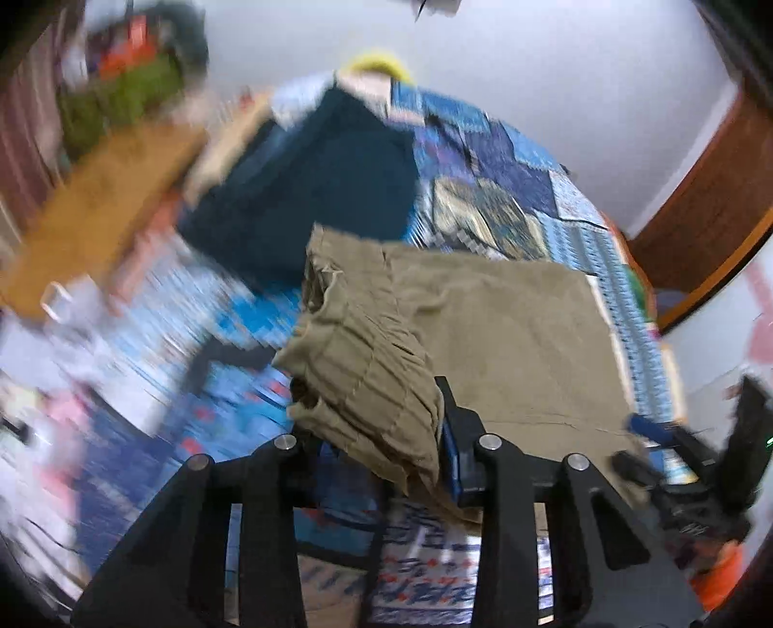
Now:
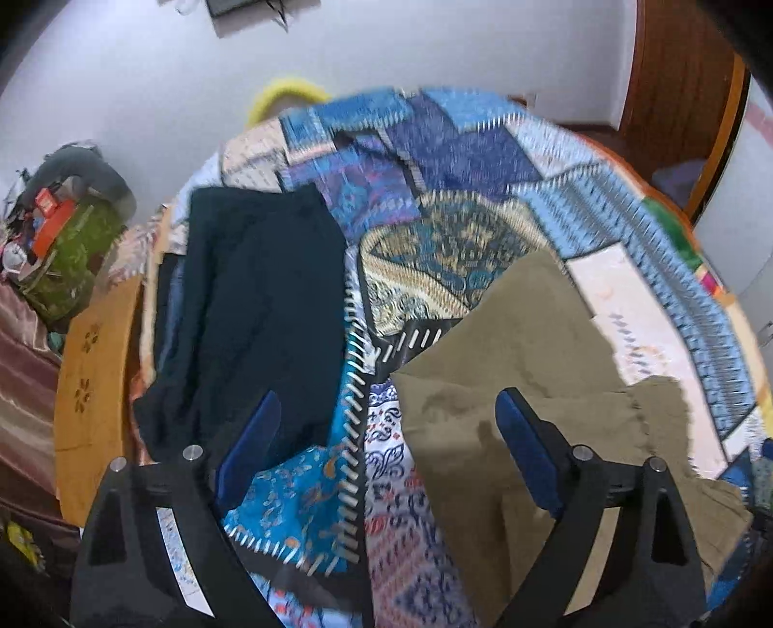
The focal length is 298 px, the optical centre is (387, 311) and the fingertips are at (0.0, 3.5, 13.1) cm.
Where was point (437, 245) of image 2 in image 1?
[486, 202]
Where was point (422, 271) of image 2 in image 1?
[474, 207]
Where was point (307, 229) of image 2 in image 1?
[398, 153]
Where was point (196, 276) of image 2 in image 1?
[311, 133]
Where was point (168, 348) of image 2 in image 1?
[258, 170]
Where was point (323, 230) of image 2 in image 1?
[407, 160]
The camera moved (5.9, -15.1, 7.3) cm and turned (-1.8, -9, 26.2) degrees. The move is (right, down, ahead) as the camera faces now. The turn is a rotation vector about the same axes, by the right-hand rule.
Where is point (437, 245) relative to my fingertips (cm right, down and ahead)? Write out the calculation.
Same point in image 1: (486, 202)
Lens distortion: too large to triangulate
Estimated depth ≈ 26.5 cm
Right of the camera ≈ 4.6 cm
Down from the camera ≈ -6.0 cm
From the fingertips = (right, down, depth) - fingertips = (4.6, -6.0, 26.5) - (0.0, 3.5, 13.1) = (4.6, -9.5, 13.4) cm
Between the fingers? no
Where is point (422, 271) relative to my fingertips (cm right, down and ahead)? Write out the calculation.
Same point in image 1: (474, 207)
Lens distortion: too large to triangulate
Estimated depth ≈ 24.8 cm
Right of the camera = (x - centre x) × depth / focal length = (422 - 387) × 24.8 / 298 = 2.9 cm
Down from the camera = (y - centre y) × depth / focal length = (271 - 311) × 24.8 / 298 = -3.3 cm
From the fingertips = (right, down, depth) - fingertips = (2.9, -3.3, 24.8) - (0.0, 3.5, 13.1) = (2.9, -6.8, 11.7) cm
Between the fingers? no
